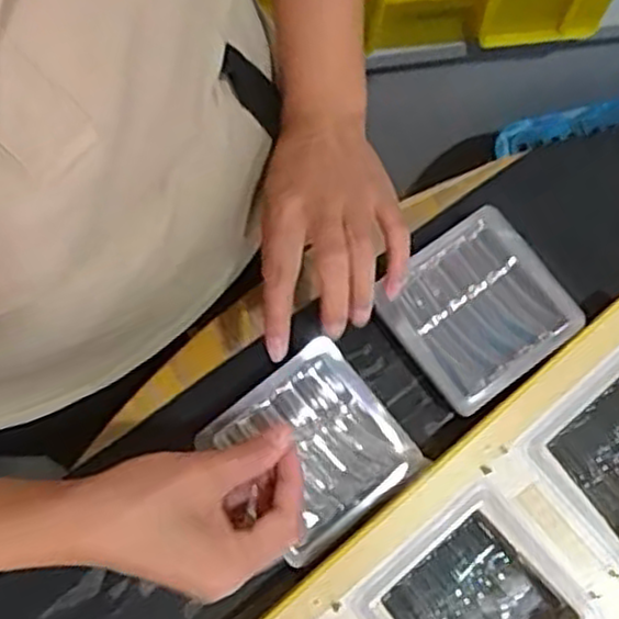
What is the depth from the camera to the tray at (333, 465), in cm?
48.8
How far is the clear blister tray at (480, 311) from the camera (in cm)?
51.8
